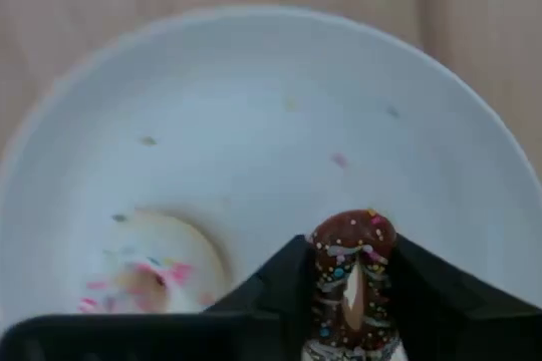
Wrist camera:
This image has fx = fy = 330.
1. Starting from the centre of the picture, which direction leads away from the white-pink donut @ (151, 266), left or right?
right
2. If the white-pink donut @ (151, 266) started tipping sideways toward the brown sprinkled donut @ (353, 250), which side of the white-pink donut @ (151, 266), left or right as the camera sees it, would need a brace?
right
